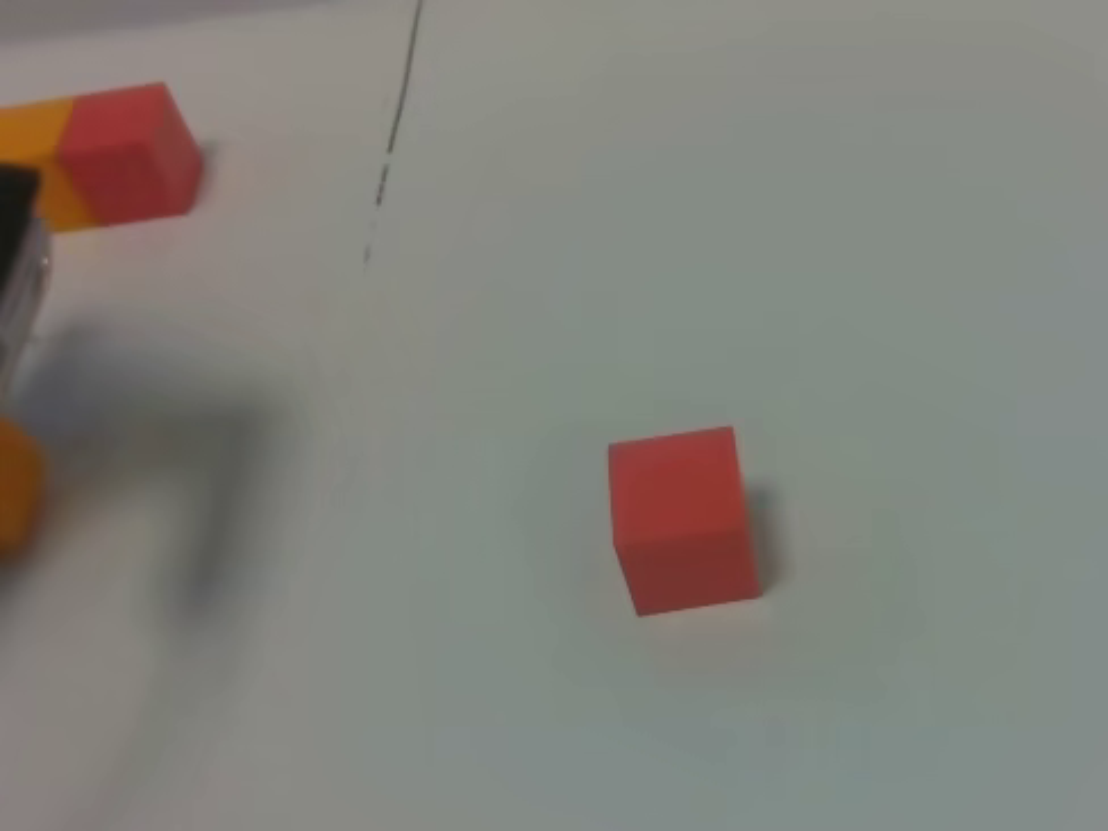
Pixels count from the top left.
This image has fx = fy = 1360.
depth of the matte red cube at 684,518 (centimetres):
39.1
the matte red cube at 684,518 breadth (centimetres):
4.0
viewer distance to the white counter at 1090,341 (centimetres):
46.8
